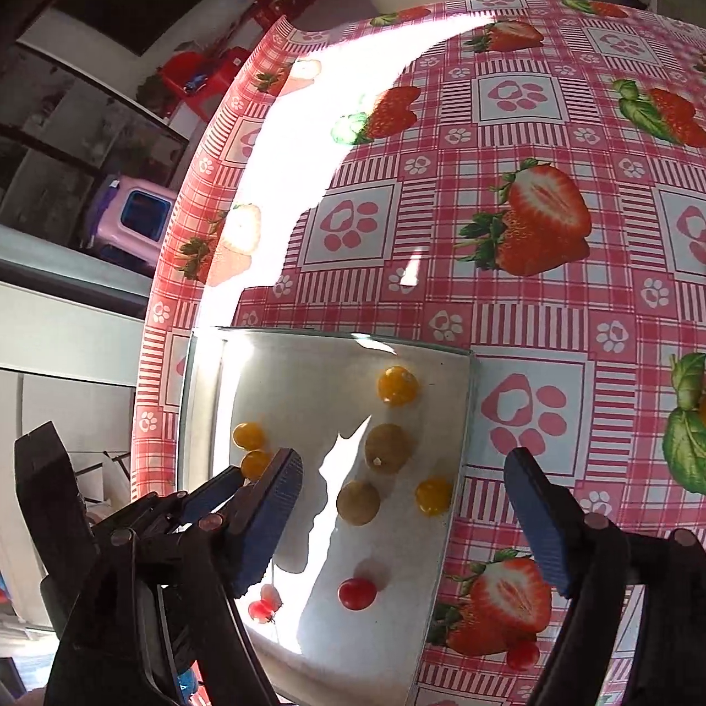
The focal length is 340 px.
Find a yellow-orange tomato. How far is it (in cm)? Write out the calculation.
Location: (397, 384)
Endpoints: (382, 372), (411, 401)
Apparent size = sqrt((411 - 382)**2 + (401 - 372)**2) = 41 px
Actual size ~ 2.2 cm
Depth = focal length * actual size / apparent size = 340 * 2.2 / 41 = 18.2 cm
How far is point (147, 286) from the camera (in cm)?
106.8
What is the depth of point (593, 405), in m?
0.161
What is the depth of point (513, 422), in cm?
17.5
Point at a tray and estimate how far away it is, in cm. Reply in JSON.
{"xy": [307, 386], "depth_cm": 21.8}
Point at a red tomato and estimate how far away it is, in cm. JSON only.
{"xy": [356, 595], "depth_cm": 17.0}
